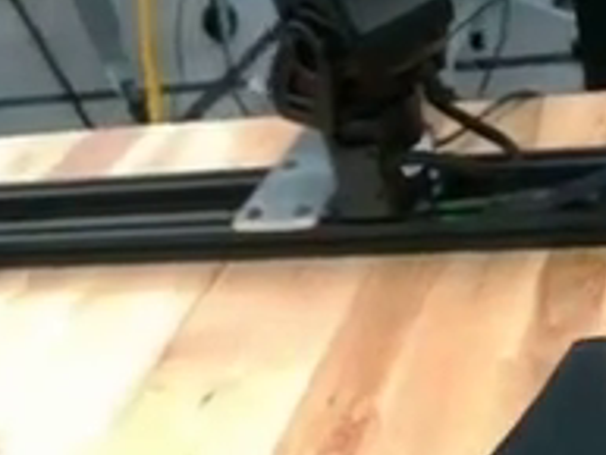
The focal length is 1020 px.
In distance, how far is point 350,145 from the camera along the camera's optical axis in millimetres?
551

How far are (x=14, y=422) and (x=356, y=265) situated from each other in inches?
7.23

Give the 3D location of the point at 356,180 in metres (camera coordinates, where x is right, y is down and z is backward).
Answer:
(0.031, -0.025, -0.559)

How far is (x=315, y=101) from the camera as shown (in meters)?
0.53

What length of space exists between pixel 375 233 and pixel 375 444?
0.492ft

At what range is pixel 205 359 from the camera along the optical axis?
20.96 inches

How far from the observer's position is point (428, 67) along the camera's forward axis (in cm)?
53.5

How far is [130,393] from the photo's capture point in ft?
1.72

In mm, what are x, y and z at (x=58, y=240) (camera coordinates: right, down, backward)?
(-141, 7, -656)

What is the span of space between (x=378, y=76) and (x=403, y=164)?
0.06 metres

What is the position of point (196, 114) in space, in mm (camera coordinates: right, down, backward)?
(-257, -291, -2737)

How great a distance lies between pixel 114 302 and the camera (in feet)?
1.98

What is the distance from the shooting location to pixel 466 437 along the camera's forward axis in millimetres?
426

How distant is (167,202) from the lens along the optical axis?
2.211 feet

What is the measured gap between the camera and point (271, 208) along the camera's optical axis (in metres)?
0.60

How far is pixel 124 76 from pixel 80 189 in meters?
2.10
